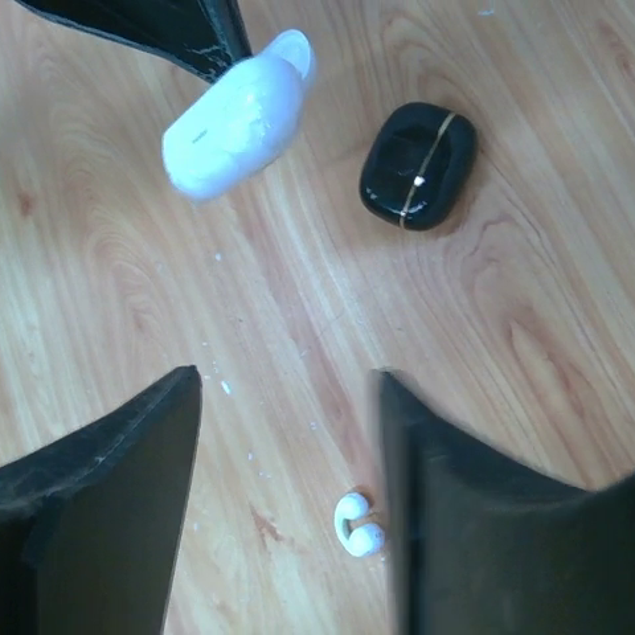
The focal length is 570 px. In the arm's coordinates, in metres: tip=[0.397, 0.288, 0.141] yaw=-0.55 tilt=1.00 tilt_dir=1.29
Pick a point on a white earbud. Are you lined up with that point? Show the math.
White earbud: at (363, 539)
Spot straight below the gripper: (400, 370)
Offset right in the image ~ -0.016 m
Offset up in the image ~ -0.075 m
Image right, in the arm's axes = (cos(yaw), sin(yaw)) = (cos(-0.55), sin(-0.55)) = (0.853, -0.523)
Image up, in the arm's axes = (-sin(yaw), cos(yaw)) = (0.523, 0.853)
Move = offset right * image right + offset up * image up = -0.016 * (0.853, -0.523) + (-0.075) * (0.523, 0.853) = (-0.053, -0.056) m
Target = tip + move = (0.397, 0.288) + (-0.053, -0.056) = (0.344, 0.232) m
Length of the move = sqrt((-0.053)**2 + (-0.056)**2) = 0.077 m
Lined up (within 0.02 m)? 0.077 >= 0.02, so no
